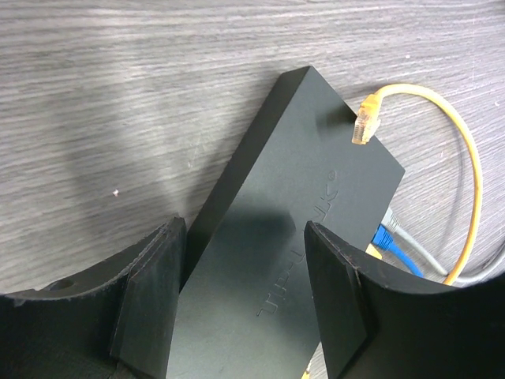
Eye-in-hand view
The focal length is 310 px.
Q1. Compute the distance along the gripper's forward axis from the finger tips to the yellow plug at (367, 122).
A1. Along the tool axis, the yellow plug at (367, 122) sits beyond the tool tip by 46 mm.

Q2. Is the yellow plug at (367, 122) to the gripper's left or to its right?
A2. From the hand's current position, the yellow plug at (367, 122) is to the right.

